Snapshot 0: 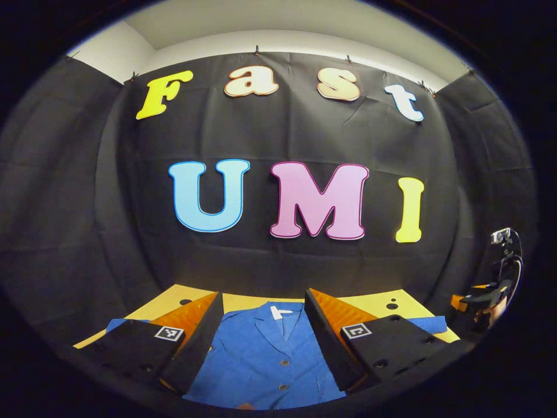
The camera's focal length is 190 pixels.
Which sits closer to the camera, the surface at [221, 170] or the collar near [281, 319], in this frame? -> The collar near [281, 319]
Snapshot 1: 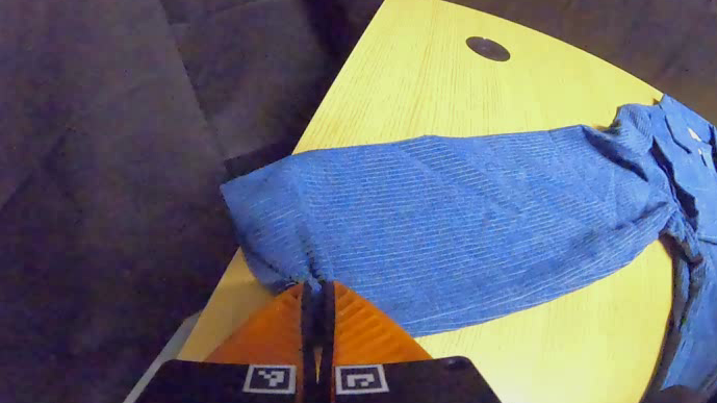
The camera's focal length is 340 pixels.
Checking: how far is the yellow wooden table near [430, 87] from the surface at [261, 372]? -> Approximately 30.5 centimeters
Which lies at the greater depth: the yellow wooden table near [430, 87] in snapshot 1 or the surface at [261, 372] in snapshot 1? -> The yellow wooden table near [430, 87] in snapshot 1
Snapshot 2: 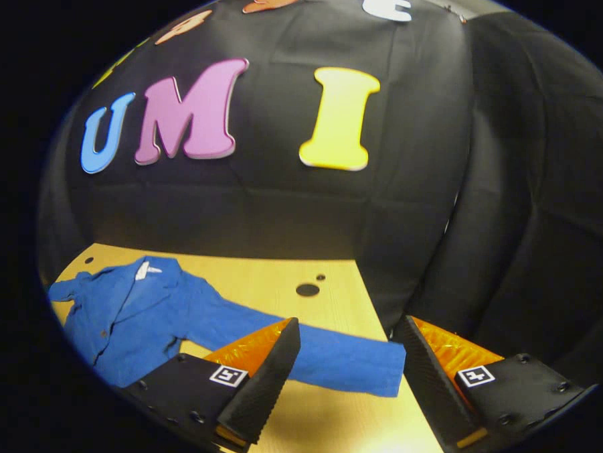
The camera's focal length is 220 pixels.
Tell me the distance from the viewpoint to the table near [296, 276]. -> Approximately 55.9 centimeters
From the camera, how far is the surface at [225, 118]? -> Approximately 45.4 centimeters
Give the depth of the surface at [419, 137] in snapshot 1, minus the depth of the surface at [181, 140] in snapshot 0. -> -41.3 centimeters
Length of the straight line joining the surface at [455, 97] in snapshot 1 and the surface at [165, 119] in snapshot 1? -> Approximately 47.3 centimeters
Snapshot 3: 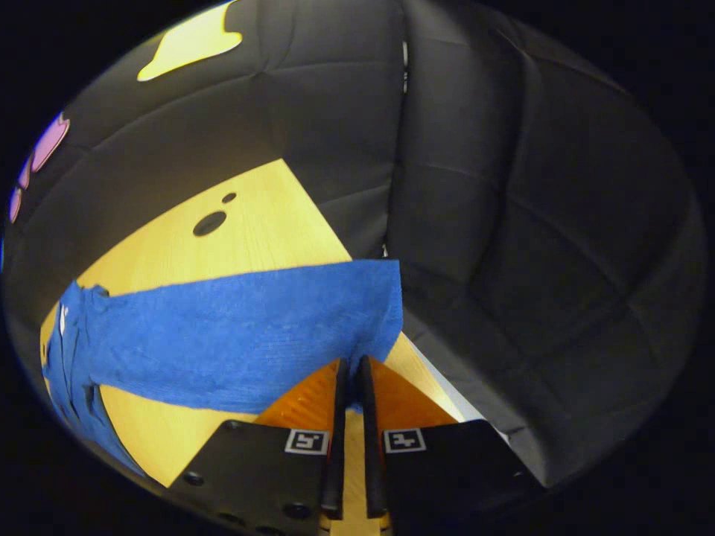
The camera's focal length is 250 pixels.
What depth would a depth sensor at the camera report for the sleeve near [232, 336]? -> Approximately 16.7 centimeters
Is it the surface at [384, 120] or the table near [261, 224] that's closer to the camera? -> The table near [261, 224]
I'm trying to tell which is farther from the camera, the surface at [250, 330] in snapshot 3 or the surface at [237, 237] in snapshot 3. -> The surface at [237, 237] in snapshot 3
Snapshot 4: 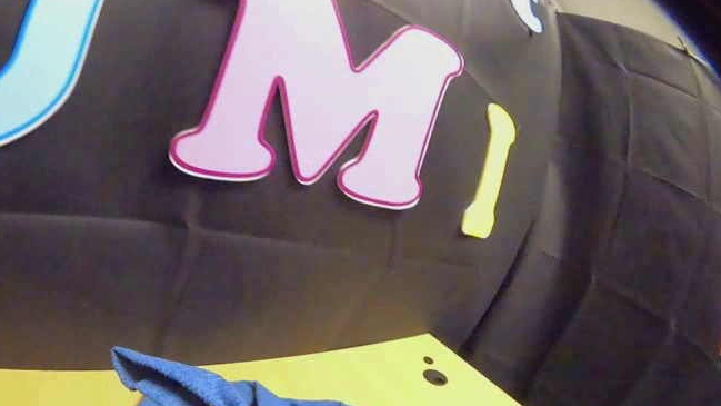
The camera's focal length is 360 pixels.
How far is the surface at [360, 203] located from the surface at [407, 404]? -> Approximately 35.4 centimeters
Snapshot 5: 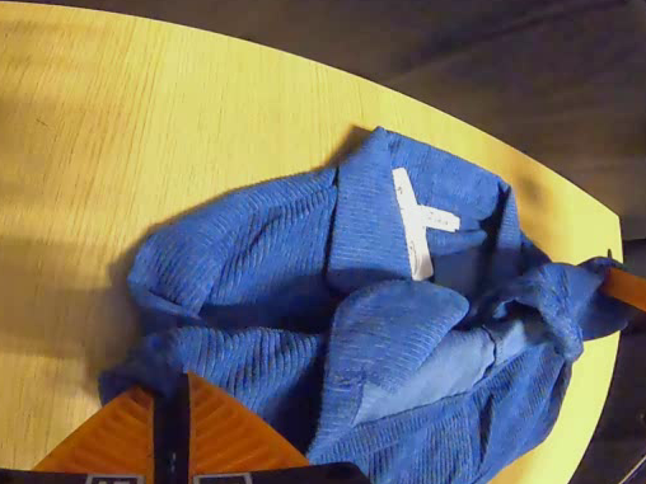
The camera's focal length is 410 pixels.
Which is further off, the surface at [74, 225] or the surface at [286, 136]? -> The surface at [286, 136]
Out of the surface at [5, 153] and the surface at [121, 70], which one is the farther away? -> The surface at [121, 70]
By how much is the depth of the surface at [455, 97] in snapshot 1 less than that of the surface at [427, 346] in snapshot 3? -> 47.6 centimeters
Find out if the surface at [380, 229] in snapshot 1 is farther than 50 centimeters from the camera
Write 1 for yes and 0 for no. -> 0
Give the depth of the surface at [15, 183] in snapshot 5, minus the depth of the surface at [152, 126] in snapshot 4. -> -10.2 centimeters
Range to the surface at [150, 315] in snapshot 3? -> Approximately 17.9 centimeters
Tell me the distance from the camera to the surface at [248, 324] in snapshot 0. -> Approximately 52.8 centimeters
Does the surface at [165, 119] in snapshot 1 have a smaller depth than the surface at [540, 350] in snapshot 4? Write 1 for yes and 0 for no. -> 1
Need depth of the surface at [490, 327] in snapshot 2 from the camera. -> Approximately 37.7 centimeters
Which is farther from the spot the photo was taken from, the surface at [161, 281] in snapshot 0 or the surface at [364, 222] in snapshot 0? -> The surface at [161, 281] in snapshot 0
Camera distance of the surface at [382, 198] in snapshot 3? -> Approximately 63.2 centimeters
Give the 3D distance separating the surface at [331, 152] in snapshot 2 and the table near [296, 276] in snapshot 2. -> Approximately 37.1 centimeters
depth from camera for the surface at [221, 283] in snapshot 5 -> Approximately 23.1 centimeters
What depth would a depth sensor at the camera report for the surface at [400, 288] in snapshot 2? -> Approximately 70.0 centimeters
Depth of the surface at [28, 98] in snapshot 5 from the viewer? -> Approximately 20.6 centimeters
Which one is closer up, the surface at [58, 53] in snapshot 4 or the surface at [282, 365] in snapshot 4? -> The surface at [58, 53] in snapshot 4
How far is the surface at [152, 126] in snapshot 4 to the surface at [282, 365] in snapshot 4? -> Approximately 43.9 centimeters
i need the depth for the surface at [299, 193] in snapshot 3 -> Approximately 31.0 centimeters
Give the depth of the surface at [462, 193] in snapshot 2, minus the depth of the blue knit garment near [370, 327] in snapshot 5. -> 29.8 centimeters
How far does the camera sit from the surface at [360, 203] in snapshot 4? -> Approximately 49.8 centimeters
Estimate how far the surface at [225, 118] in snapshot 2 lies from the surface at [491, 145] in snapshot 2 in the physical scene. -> Approximately 75.4 centimeters
